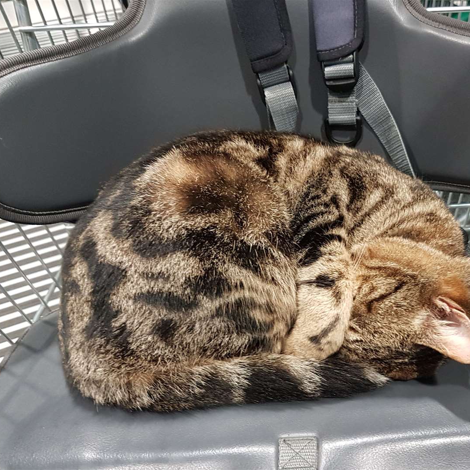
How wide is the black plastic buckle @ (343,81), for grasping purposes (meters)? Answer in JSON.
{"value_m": 0.034}

